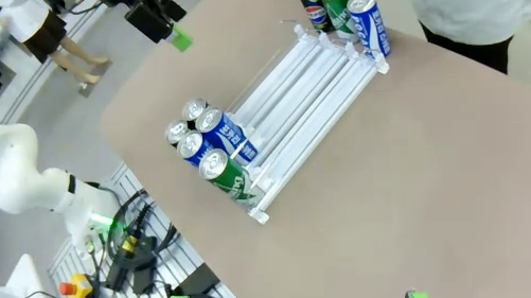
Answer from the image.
> Which direction, right or left, in the image should the blue can at (364,7) be carried to place it onto the green can at (217,169)?
A: right
B: left
B
> Starting at the middle of the photo, does the path to the blue can at (364,7) head away from or towards the right border?
A: towards
B: away from
A
